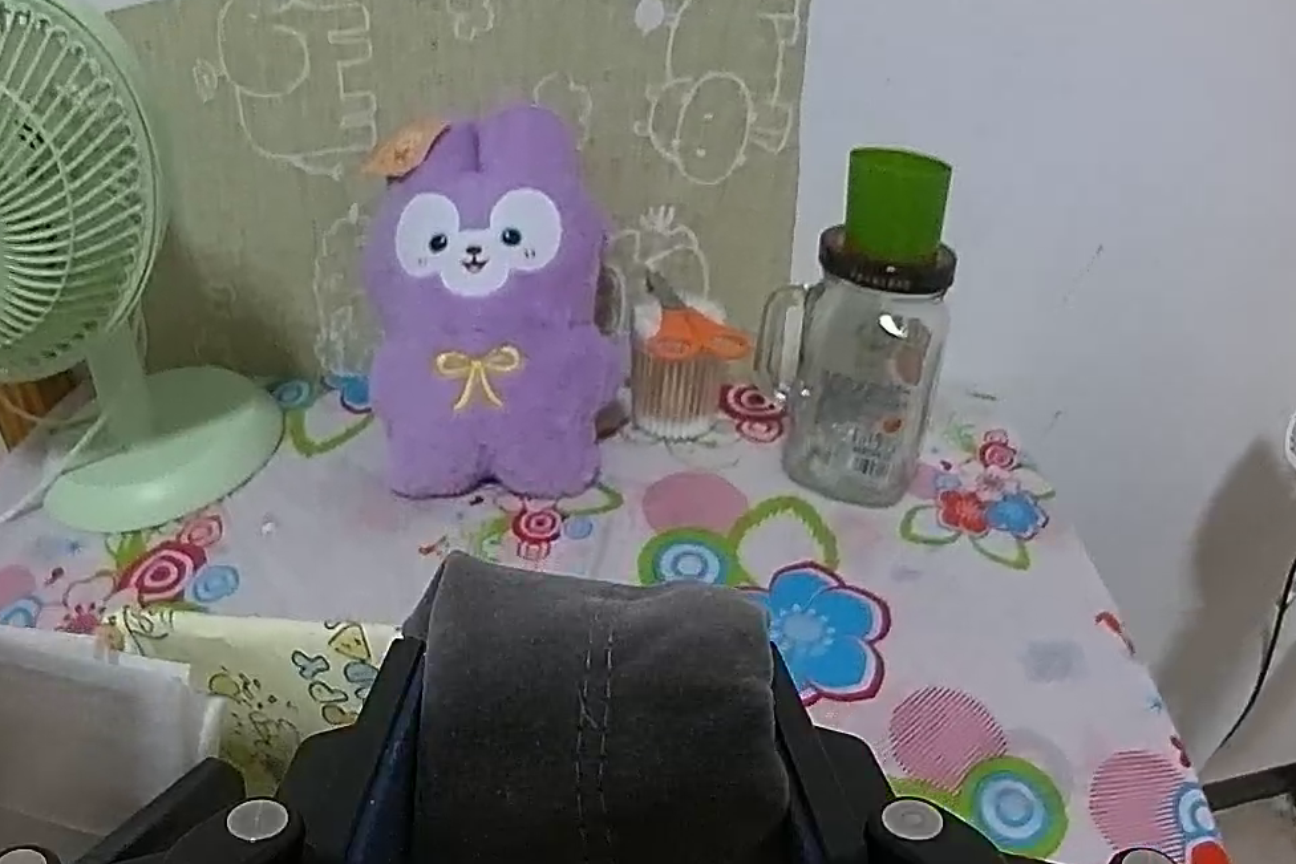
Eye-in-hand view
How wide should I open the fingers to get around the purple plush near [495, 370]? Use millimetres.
around 120 millimetres
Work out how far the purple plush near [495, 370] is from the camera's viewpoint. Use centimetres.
around 41.9 centimetres
